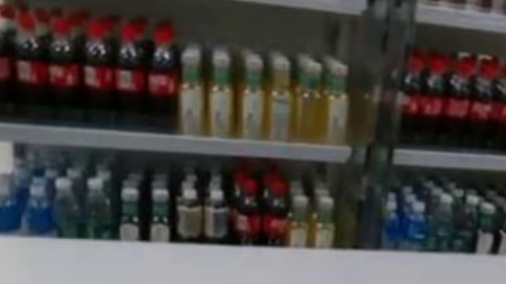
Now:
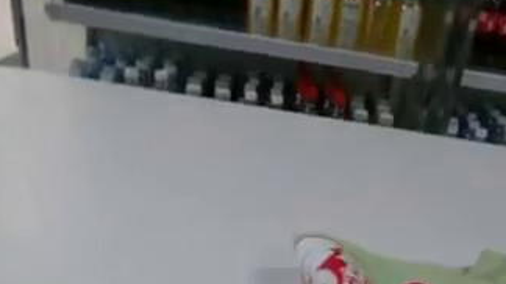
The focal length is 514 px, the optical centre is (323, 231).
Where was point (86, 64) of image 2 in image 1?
[14, 177]
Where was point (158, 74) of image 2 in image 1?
[92, 182]
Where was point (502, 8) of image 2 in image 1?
[422, 91]
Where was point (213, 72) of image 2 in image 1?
[148, 173]
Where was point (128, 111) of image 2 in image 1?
[68, 271]
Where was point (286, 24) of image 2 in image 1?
[218, 122]
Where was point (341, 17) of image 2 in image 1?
[271, 112]
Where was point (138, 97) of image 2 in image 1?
[77, 250]
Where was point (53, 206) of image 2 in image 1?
out of view
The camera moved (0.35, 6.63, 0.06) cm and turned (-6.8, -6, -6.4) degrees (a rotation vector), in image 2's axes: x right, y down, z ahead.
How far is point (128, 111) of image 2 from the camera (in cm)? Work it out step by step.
In image 1: (68, 271)
Lens distortion: small
Without the rotation = (68, 271) rotated by (6.8, 6, 6.4) degrees = (132, 185)
Parallax in y = 185 − 111 = 74 px
Pixels from centre = 185 − 231 = -46 px
Depth = (focal length × move down − pixels from centre × move ahead) ÷ parallax = (514 × 6.63 − (-46) × 0.06) ÷ 74 = (3407.82 − (-2.76)) ÷ 74 = 3410.58 ÷ 74 = 46.1 cm
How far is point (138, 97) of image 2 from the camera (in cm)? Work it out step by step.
In image 1: (77, 250)
Lens distortion: small
Without the rotation = (77, 250) rotated by (6.8, 6, 6.4) degrees = (142, 166)
Parallax in y = 166 − 97 = 69 px
Pixels from centre = 166 − 231 = -65 px
Depth = (focal length × move down − pixels from centre × move ahead) ÷ parallax = (514 × 6.63 − (-65) × 0.06) ÷ 69 = (3407.82 − (-3.9)) ÷ 69 = 3411.72 ÷ 69 = 49.4 cm
